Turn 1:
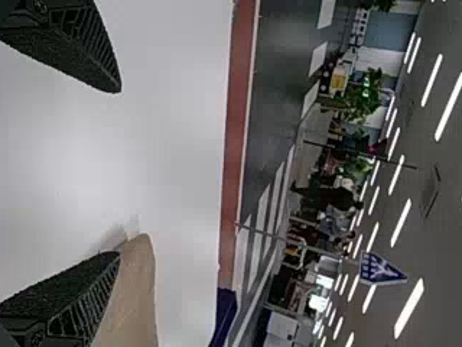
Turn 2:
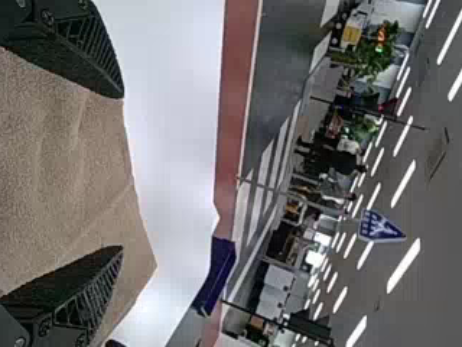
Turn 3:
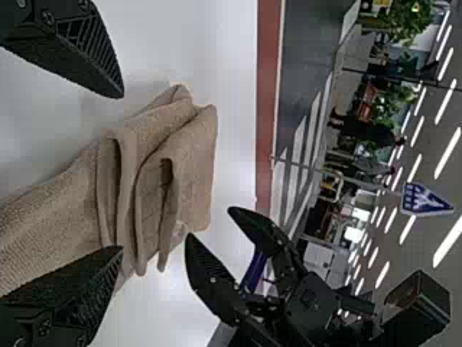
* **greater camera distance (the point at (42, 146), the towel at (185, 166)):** The towel at (185, 166)
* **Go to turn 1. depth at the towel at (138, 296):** 0.44m
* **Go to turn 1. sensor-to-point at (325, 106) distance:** 8.02m
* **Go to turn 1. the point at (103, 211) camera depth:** 0.36m
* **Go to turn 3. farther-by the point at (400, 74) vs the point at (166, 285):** 6.61m
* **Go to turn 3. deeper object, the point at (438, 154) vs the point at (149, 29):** The point at (438, 154)
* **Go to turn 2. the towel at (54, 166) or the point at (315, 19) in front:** The towel at (54, 166)
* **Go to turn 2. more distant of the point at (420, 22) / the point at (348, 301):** The point at (420, 22)
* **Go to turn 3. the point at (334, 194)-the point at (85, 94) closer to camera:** The point at (85, 94)
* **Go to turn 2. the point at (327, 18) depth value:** 5.99m
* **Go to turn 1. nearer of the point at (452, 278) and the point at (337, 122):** The point at (452, 278)
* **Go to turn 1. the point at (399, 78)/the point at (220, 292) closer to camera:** The point at (220, 292)
